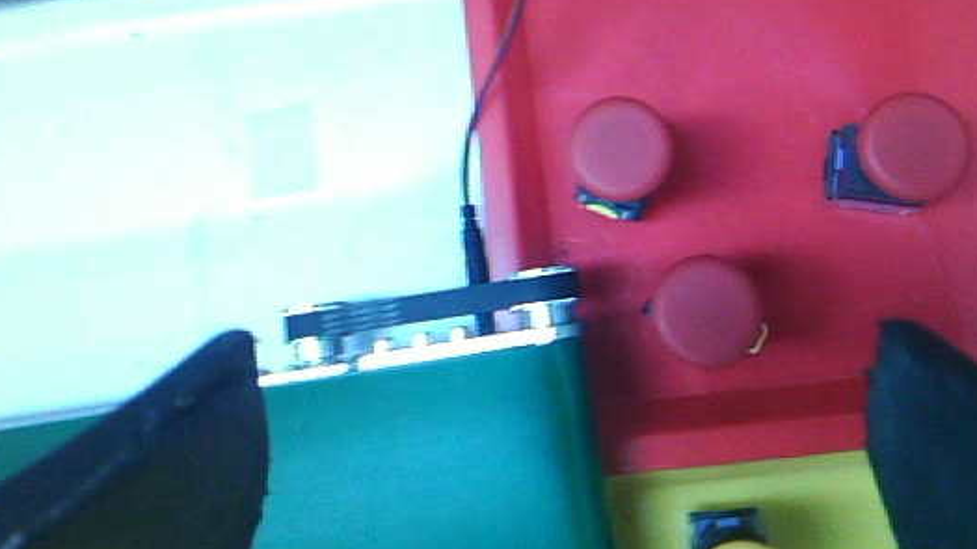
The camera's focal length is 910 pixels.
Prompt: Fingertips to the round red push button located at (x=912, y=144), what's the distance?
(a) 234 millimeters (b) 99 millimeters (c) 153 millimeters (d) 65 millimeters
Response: a

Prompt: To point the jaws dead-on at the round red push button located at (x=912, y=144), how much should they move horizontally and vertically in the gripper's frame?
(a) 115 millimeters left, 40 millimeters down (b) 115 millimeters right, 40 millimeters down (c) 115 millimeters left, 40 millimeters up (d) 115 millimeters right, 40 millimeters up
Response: b

